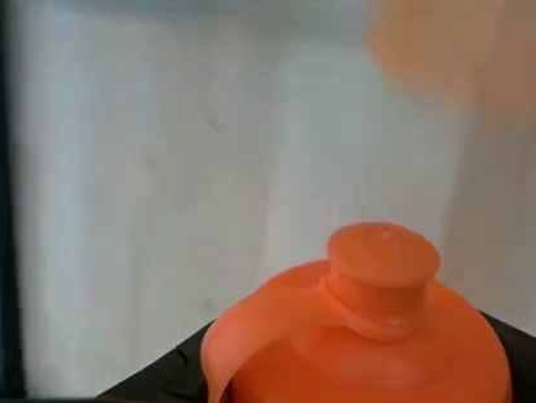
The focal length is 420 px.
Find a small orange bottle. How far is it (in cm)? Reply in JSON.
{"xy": [353, 357], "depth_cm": 7.1}
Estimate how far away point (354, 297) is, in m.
0.071
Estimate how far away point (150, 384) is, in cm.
6.1
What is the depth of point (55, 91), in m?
0.268
